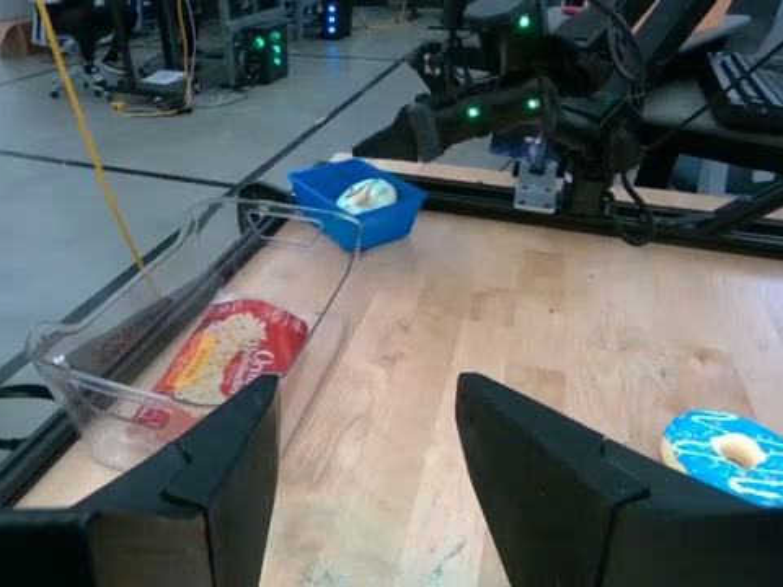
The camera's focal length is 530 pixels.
[request] To line the red food packet at (x=245, y=341) up vertically with the donut at (x=721, y=449) in the picture, must the red food packet at (x=245, y=341) slide to the left?
[reply] no
[request] For 'the gripper does not have the donut at (x=721, y=449) on its ___ side' to be inaccurate in the camera view, which word goes in the blank, left or right?
[reply] right
[request] Which half of the photo, right or left, would you crop off to get rid of the red food packet at (x=245, y=341)?
[reply] left
[request] If the picture were mirrored top-to-bottom, would the donut at (x=721, y=449) then sit nearer the bottom edge than the red food packet at (x=245, y=341)?
[reply] no
